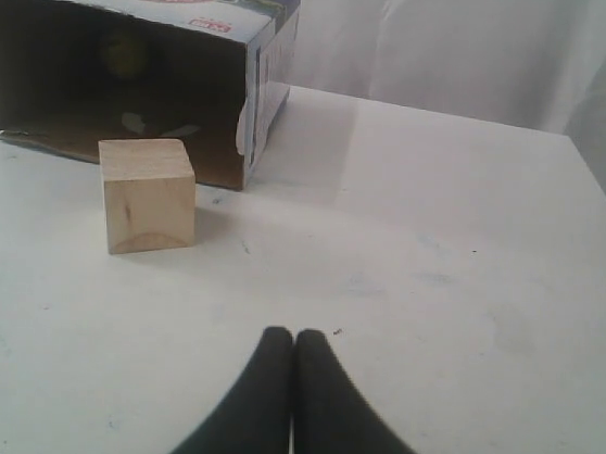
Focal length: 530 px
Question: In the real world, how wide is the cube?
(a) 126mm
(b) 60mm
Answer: b

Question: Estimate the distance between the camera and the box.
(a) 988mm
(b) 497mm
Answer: b

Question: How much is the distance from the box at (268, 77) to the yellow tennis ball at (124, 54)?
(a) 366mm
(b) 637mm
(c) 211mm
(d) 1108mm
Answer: c

